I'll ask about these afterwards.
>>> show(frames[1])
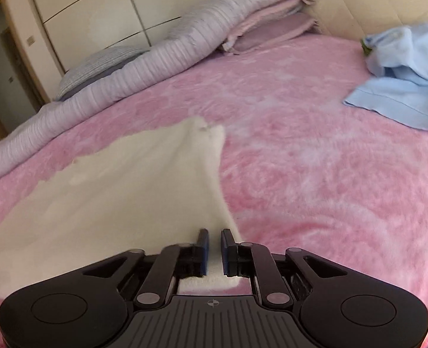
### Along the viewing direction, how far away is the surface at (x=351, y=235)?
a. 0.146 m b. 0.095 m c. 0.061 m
a

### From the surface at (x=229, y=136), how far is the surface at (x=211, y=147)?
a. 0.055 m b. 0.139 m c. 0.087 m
c

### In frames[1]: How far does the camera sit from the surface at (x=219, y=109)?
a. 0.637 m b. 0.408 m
b

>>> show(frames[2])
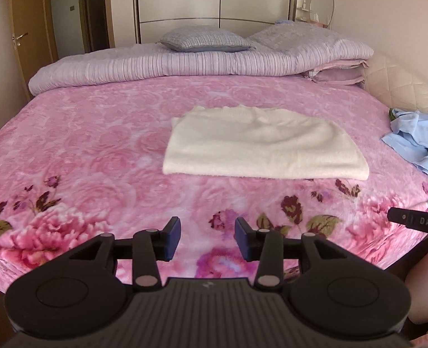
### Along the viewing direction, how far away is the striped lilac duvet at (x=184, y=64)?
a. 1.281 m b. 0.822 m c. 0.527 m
b

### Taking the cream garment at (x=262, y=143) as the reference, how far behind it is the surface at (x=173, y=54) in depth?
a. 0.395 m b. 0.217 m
a

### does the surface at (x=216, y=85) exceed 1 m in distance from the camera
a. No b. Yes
a

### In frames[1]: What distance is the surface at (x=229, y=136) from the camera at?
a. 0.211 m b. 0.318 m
b

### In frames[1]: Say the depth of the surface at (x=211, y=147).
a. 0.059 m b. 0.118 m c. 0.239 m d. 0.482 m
c

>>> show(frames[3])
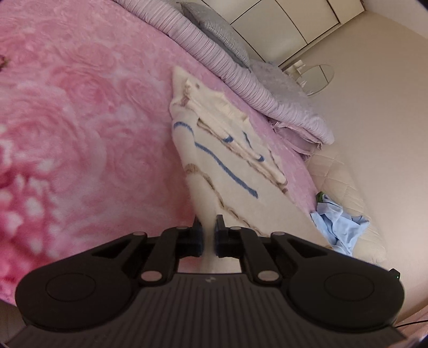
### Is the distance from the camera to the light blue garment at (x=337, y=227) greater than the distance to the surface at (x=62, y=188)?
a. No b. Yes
b

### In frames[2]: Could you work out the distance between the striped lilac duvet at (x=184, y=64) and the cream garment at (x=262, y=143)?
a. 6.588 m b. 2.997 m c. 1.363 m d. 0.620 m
d

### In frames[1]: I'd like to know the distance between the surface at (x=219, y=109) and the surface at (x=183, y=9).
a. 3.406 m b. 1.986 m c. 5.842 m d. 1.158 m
b

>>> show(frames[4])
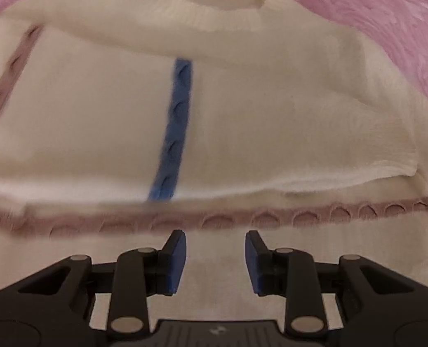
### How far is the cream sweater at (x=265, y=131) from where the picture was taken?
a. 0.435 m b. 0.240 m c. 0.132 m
b

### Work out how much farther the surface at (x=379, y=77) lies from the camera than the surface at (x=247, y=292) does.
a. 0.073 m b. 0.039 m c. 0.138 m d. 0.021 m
c

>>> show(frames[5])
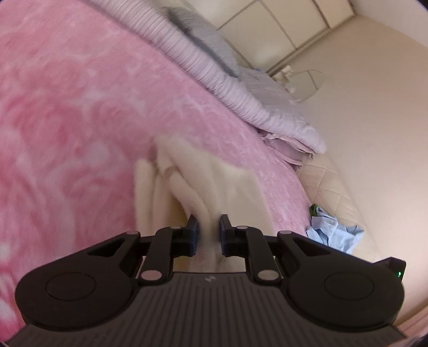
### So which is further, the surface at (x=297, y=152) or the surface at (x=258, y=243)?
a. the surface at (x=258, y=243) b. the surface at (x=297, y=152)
b

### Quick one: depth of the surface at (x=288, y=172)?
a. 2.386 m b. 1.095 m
b

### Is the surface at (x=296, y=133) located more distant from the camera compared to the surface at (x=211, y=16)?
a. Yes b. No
b

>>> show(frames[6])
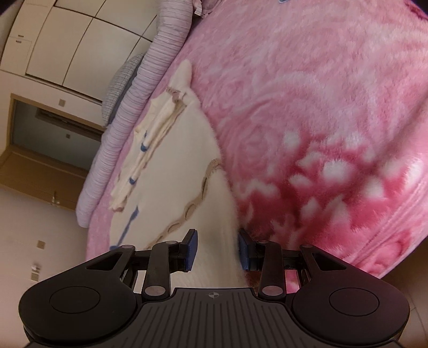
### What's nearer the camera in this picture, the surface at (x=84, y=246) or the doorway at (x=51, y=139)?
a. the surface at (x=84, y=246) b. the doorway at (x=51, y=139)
a

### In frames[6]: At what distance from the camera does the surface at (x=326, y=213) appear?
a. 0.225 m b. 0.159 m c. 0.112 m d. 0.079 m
c

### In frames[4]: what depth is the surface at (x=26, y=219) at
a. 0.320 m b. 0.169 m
b

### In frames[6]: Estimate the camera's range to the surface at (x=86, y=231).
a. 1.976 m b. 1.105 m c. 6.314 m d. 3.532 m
a

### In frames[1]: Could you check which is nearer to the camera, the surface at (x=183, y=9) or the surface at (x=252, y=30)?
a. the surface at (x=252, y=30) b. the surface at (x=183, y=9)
a

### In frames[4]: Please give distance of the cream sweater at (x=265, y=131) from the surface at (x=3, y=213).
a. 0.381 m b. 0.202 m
b

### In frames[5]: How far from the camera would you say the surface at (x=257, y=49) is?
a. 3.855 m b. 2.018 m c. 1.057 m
b

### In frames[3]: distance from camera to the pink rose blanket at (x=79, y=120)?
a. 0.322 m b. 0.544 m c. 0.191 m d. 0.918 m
c

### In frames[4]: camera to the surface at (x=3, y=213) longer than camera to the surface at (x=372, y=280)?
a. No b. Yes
b

